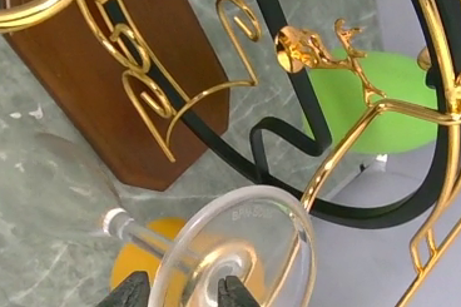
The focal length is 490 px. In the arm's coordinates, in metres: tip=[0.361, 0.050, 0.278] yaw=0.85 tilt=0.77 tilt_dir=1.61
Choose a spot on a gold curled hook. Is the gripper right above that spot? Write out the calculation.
Gold curled hook: at (14, 19)
Where the gripper would land: (193, 278)
Gap right in the image ~ -0.043 m
Gap up in the image ~ 0.073 m
Image right, in the arm's axes = (cos(yaw), sin(yaw)) = (cos(0.85), sin(0.85)) = (0.660, 0.751)
Image up, in the arm's axes = (-sin(yaw), cos(yaw)) = (-0.751, 0.660)
Move = gap right * image right + gap up * image up = -0.043 * (0.660, 0.751) + 0.073 * (-0.751, 0.660) = (-0.083, 0.016) m
New position = tip + move = (0.361, 0.050) + (-0.083, 0.016) = (0.278, 0.066) m
Distance to move = sqrt((-0.083)**2 + 0.016**2) = 0.085 m
Lined up (within 0.02 m)? 0.085 >= 0.02, so no
